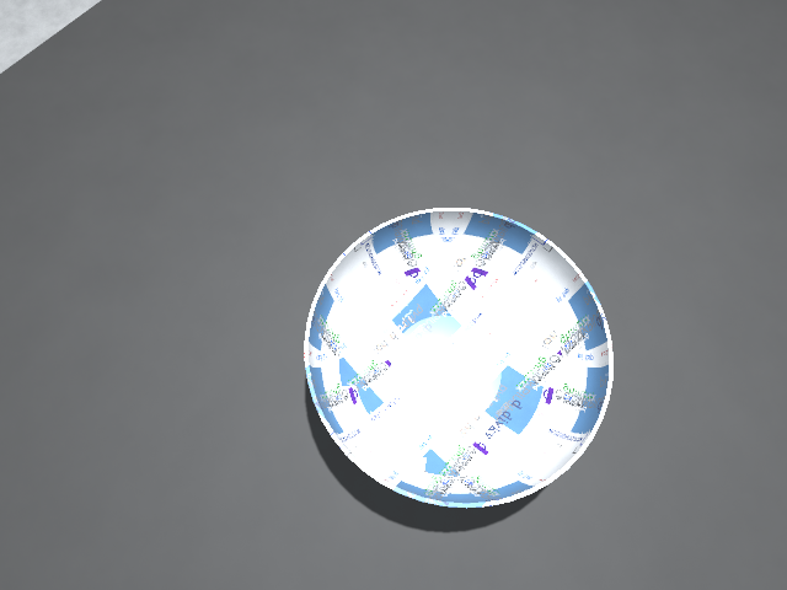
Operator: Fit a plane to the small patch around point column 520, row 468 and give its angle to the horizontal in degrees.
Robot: 61°.
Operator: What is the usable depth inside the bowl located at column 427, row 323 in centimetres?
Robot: 8.9 cm.
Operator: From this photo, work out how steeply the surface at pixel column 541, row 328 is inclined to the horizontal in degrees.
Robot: 48°.
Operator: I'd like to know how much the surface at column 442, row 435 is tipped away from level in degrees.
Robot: 36°.
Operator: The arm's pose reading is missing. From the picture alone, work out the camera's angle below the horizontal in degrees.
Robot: 69°.
